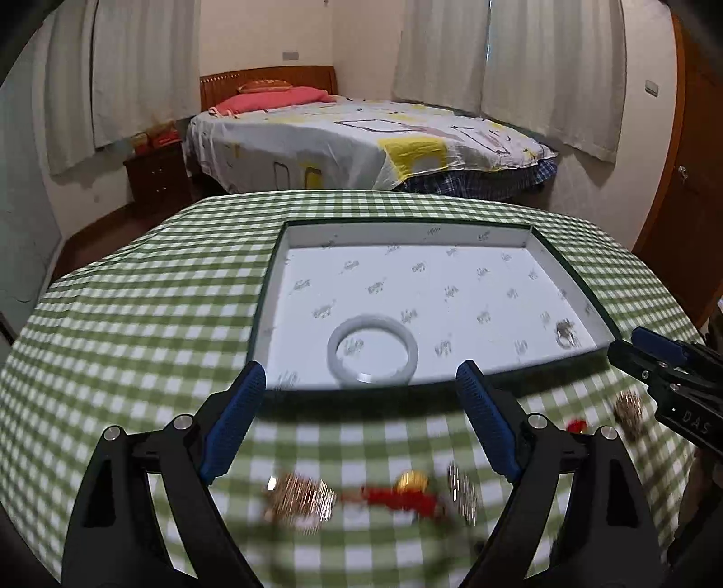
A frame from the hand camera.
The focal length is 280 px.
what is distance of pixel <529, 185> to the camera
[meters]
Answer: 1.180 meters
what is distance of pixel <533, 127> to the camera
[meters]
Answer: 1.200 meters
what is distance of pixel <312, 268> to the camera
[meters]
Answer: 0.295 meters
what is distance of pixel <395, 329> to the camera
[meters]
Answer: 0.230 meters
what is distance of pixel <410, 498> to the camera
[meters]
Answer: 0.125 meters
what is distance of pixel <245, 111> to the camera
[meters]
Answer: 1.496 meters
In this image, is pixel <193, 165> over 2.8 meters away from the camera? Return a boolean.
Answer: False
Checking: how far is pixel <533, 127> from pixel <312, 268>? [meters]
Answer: 1.686 meters
